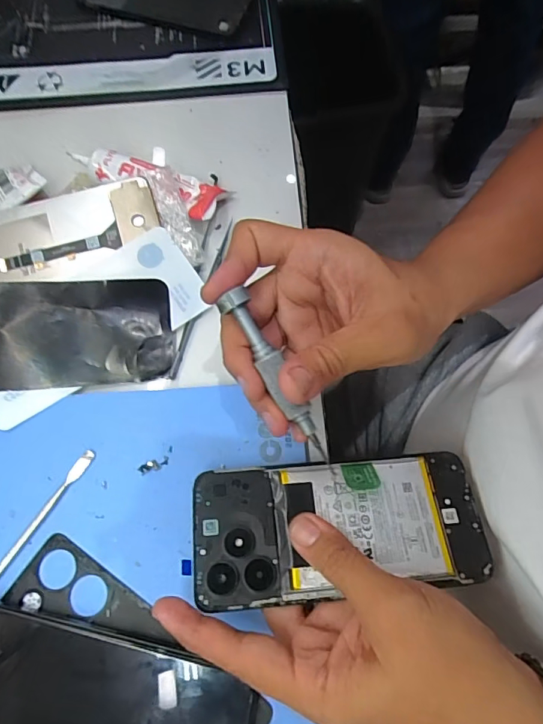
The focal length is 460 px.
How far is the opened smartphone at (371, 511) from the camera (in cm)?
26.1
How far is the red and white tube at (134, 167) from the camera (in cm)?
36.4
